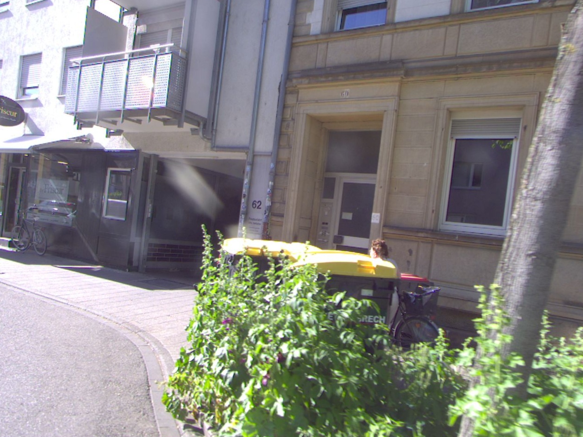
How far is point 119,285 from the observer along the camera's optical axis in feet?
30.0

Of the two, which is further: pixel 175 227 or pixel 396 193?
pixel 175 227

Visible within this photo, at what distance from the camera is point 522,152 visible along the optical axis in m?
6.46

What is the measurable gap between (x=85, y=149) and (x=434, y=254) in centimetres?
932

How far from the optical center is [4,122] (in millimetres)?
13121

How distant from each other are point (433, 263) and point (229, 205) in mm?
7808

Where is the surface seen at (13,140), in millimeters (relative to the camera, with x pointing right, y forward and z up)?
(-7674, 12784, 2075)

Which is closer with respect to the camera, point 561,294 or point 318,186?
point 561,294

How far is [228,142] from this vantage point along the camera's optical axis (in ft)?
30.8

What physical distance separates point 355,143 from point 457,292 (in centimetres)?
336

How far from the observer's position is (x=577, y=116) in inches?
81.9

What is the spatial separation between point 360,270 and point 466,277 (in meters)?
3.33

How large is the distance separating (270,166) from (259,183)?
1.21ft

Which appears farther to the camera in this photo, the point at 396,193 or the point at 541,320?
the point at 396,193

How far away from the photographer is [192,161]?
475 inches

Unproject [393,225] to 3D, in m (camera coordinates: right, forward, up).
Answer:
(1.64, 7.37, -0.11)

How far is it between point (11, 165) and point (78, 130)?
11.8 feet

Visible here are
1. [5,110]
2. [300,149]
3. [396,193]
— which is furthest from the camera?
[5,110]

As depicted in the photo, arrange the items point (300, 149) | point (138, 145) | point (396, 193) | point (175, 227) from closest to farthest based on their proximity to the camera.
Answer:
point (396, 193) → point (300, 149) → point (138, 145) → point (175, 227)

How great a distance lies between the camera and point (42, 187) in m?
13.0

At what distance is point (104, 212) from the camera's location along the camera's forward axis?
11.4 m

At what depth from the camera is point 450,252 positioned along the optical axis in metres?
6.82

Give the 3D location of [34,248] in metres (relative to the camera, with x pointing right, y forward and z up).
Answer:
(-6.84, 12.20, -0.77)
